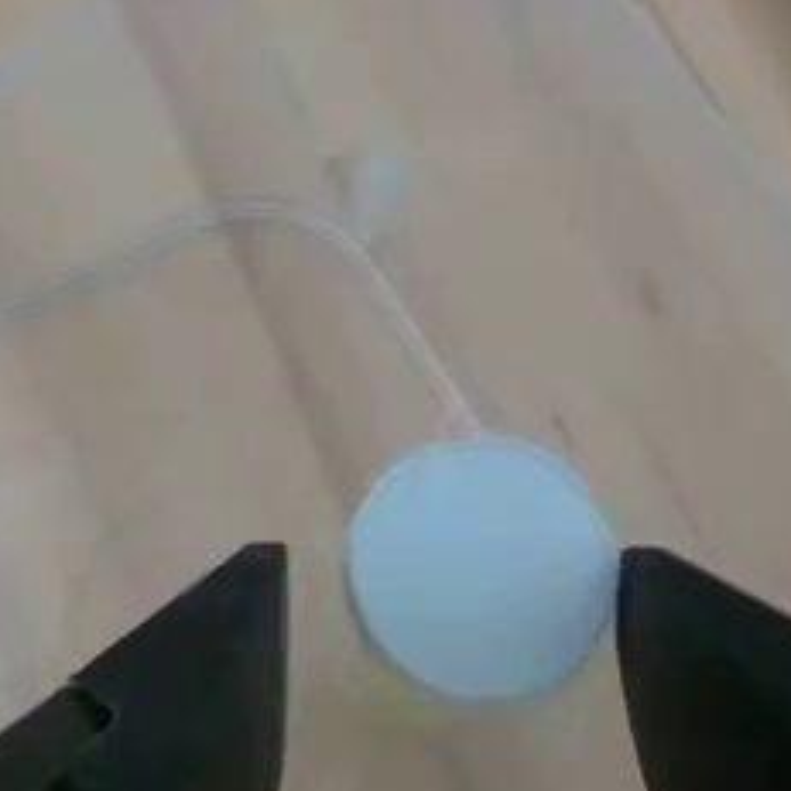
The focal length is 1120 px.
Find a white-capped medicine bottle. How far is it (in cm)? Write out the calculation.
Pixel: (474, 573)
Edges: (350, 570), (614, 570)
Apparent size = 614 − 350 = 264 px
Physical size ≈ 2.5 cm
Distance from the camera = focal length × physical size ÷ apparent size = 1120 × 2.5 ÷ 264 = 10.6 cm
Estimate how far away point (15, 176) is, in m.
0.189
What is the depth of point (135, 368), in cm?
18.0
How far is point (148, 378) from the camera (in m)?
0.180
